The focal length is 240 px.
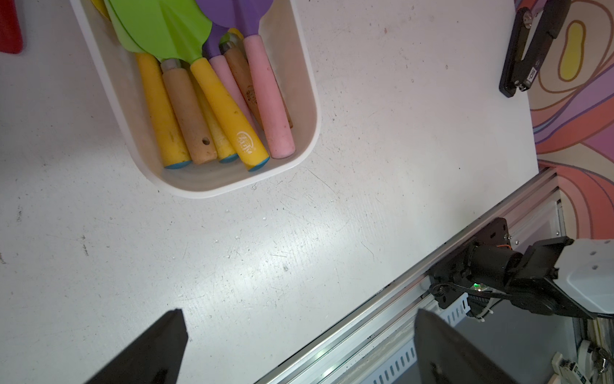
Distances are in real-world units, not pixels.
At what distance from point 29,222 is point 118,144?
0.299 feet

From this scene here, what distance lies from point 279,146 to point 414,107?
0.831ft

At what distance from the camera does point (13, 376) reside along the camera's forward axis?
0.20 metres

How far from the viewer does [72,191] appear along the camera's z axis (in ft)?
0.69

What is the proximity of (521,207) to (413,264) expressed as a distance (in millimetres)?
292

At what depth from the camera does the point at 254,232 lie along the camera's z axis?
0.927 ft

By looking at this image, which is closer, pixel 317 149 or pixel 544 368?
pixel 317 149

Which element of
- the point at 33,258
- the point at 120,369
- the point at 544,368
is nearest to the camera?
the point at 120,369

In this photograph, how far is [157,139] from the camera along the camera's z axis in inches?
8.52

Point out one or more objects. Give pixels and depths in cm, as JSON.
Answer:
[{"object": "storage box", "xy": [312, 123], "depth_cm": 23.6}]

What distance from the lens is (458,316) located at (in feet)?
1.44

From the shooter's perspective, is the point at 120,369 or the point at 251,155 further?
the point at 251,155

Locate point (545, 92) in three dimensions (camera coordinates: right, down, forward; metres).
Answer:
(0.489, -0.193, 0.517)

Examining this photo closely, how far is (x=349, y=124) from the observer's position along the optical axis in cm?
32.7

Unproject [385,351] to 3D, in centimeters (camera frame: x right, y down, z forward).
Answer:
(11.7, 22.2, 37.5)

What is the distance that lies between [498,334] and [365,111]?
488 millimetres

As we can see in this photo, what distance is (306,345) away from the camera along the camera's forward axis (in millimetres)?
323

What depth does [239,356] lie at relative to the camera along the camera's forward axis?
285mm
